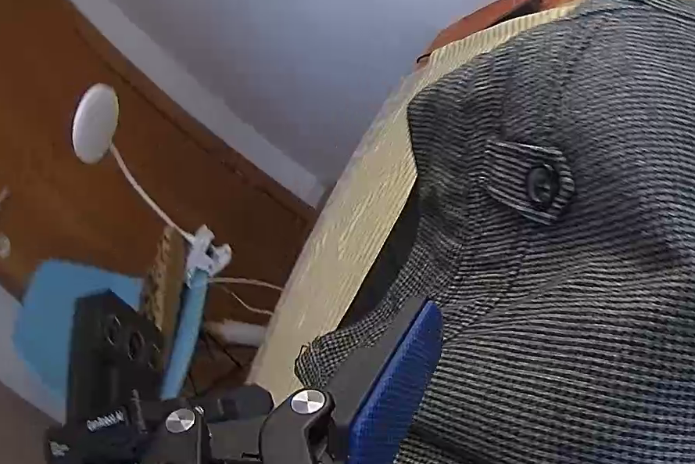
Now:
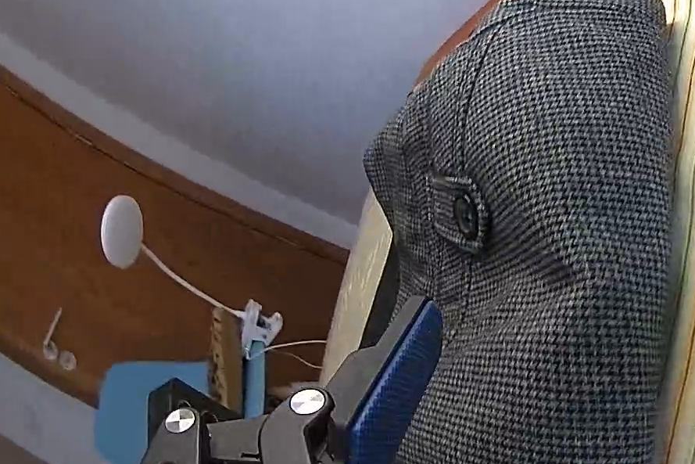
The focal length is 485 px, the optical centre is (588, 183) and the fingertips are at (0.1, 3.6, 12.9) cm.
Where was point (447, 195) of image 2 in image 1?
[520, 161]
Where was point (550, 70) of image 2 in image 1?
[662, 68]
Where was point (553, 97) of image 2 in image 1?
[665, 94]
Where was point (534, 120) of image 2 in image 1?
[647, 110]
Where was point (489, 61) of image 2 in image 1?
[598, 44]
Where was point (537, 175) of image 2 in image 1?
[648, 161]
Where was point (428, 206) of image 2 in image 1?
[483, 168]
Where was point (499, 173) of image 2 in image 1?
[602, 151]
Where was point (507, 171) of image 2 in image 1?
[613, 151]
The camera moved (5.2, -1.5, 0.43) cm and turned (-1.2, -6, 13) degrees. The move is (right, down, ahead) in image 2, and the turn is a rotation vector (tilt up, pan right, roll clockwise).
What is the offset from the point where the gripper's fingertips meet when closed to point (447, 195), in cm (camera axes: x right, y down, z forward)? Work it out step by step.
Match in image 1: (520, 161)
Lens distortion: small
Corrected for the turn = (520, 161) rotated by (1.2, 6, -13) degrees = (566, 161)
Disparity in x = 566 - 447 = 119 px
Pixels from centre = 566 - 588 = -22 px
Depth = (focal length * move right - pixels from centre * move ahead) / disparity = (485 * 5.2 - (-22) * 0.43) / 119 = (2522 - (-9.46)) / 119 = 2531.46 / 119 = 21.3 cm
Right of the camera = (x - centre x) * depth / focal length = (447 - 588) * 21.3 / 485 = -6.2 cm
Down from the camera = (y - centre y) * depth / focal length = (195 - 183) * 21.3 / 485 = 0.5 cm
From the fingertips = (right, down, depth) - fingertips = (-6.2, 0.5, 21.3) - (0.1, 3.6, 12.9) = (-6.3, -3.1, 8.4) cm
Between the fingers? no
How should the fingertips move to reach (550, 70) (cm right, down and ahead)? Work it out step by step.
Match in image 1: (662, 68)
Lens distortion: small
Corrected for the turn = (662, 68) rotated by (1.2, 6, -13) degrees = (685, 35)
Disparity in x = 685 - 550 = 135 px
Pixels from centre = 685 - 588 = 97 px
Depth = (focal length * move right - pixels from centre * move ahead) / disparity = (485 * 5.2 - 97 * 0.43) / 135 = (2522 - 41.71) / 135 = 2480.29 / 135 = 18.4 cm
Right of the camera = (x - centre x) * depth / focal length = (550 - 588) * 18.4 / 485 = -1.4 cm
Down from the camera = (y - centre y) * depth / focal length = (70 - 183) * 18.4 / 485 = -4.3 cm
From the fingertips = (right, down, depth) - fingertips = (-1.4, -4.3, 18.4) - (0.1, 3.6, 12.9) = (-1.5, -7.9, 5.5) cm
Between the fingers? no
